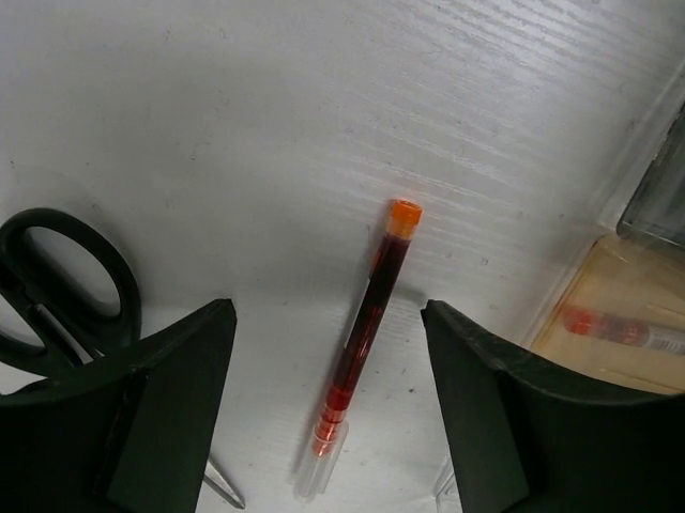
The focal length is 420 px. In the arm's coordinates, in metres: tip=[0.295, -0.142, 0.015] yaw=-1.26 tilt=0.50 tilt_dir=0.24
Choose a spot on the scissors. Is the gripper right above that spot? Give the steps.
Scissors: pixel (50, 304)
Where the gripper would land: (328, 302)
Error right in the picture ≈ -0.094 m
Error up in the picture ≈ 0.005 m
Picture right, in the arm's axes = (cos(yaw), sin(yaw)) = (cos(-1.26), sin(-1.26)) = (0.306, -0.952)
Picture up, in the arm's axes = (-sin(yaw), cos(yaw)) = (0.952, 0.306)
Move = error right × picture right + error up × picture up = -0.094 × (0.306, -0.952) + 0.005 × (0.952, 0.306) = (-0.024, 0.091) m
Goal = tip + move = (0.295, -0.142) + (-0.024, 0.091) = (0.271, -0.051) m
Length of the move = √((-0.024)² + 0.091²) = 0.094 m
Lined up (within 0.02 m)? 0.094 ≥ 0.02, so no
